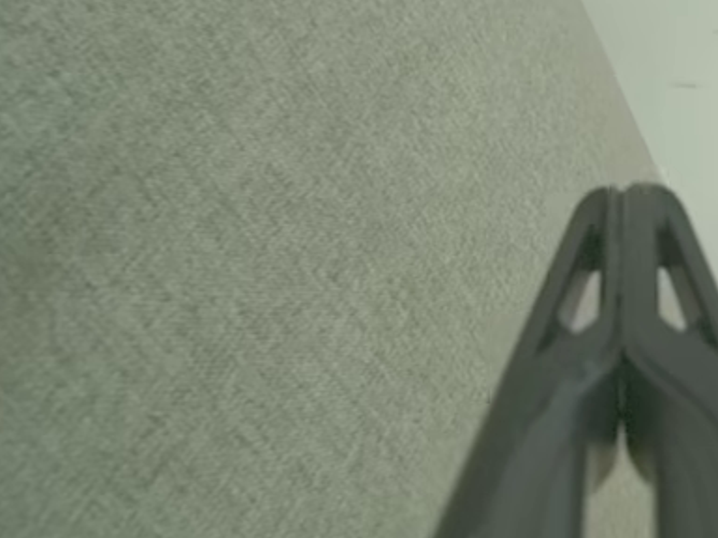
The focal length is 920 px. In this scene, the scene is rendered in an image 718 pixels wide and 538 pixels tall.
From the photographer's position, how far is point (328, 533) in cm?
20.2

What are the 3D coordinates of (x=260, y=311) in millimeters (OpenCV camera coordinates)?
(-18, 8, 195)

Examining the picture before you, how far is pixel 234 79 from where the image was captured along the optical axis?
19.8 cm

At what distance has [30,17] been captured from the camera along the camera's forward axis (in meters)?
0.16

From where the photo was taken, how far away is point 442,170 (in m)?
0.26

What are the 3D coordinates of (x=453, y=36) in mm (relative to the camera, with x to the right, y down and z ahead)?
(28, -74, 291)

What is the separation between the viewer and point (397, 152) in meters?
0.25

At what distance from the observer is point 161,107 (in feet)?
0.59

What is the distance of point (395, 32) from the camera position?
25.7cm

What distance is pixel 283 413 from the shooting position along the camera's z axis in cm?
19.5

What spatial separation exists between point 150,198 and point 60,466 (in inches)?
1.80

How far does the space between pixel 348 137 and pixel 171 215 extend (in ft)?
0.20

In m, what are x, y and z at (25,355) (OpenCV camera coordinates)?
(-0.048, 0.012, 0.155)

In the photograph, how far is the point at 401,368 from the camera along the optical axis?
23.0 centimetres
